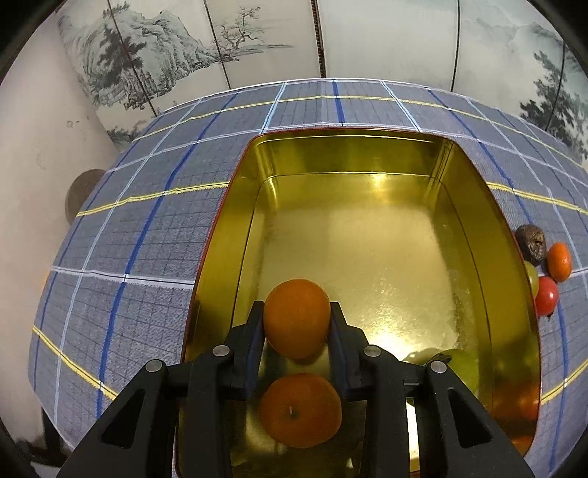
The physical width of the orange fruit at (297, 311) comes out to 31mm.
